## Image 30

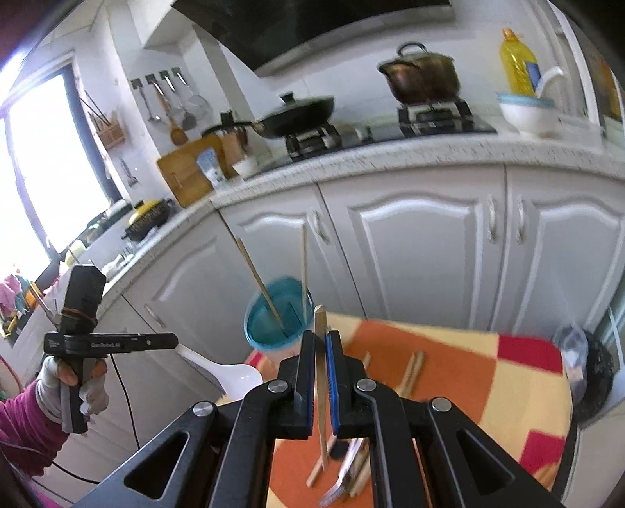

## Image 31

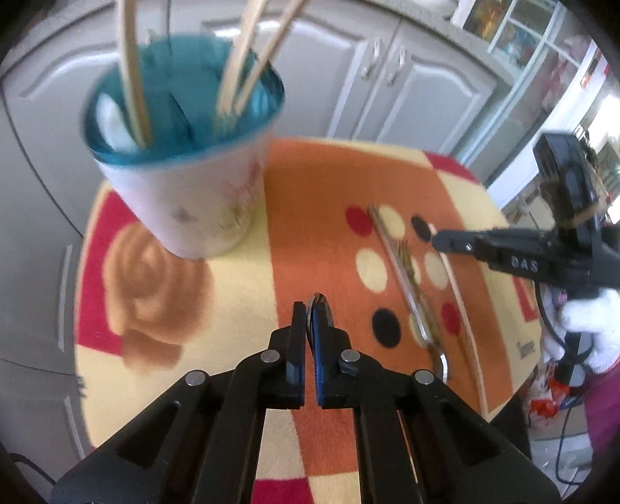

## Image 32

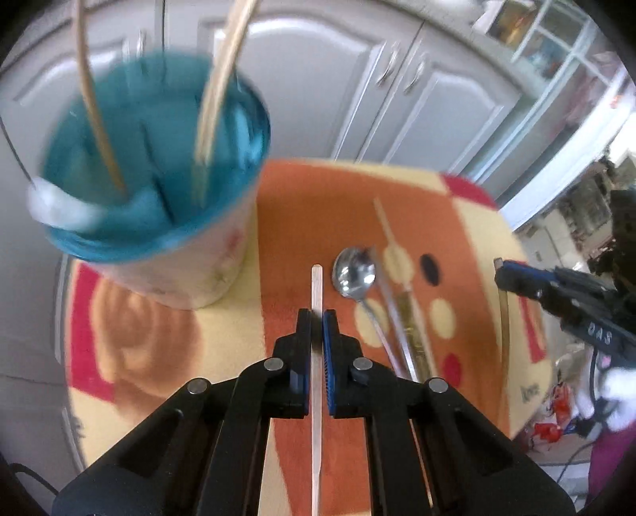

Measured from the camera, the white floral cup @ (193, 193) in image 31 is 10.3 centimeters away.
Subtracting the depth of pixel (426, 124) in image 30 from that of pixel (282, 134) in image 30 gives 19.2 centimeters.
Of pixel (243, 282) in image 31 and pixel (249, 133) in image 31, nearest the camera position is pixel (249, 133) in image 31.
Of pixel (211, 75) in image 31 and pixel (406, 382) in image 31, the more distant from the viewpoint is pixel (211, 75) in image 31.
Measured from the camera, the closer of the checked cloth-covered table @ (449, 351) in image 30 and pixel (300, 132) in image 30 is the checked cloth-covered table @ (449, 351) in image 30.
